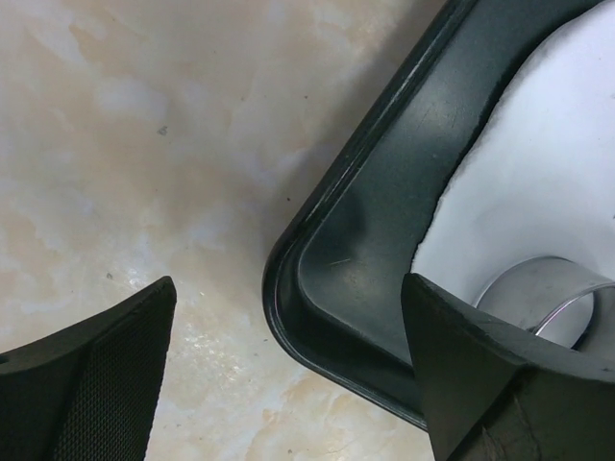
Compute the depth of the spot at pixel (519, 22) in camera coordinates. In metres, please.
Around 0.167 m
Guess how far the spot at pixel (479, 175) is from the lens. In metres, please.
Around 0.178 m
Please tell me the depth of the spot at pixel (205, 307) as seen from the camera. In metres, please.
Around 0.179 m
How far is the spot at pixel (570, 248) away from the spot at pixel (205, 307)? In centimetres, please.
Around 16.9 cm
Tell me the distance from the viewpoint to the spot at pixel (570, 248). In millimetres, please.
Around 195 mm
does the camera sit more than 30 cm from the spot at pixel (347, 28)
Nope
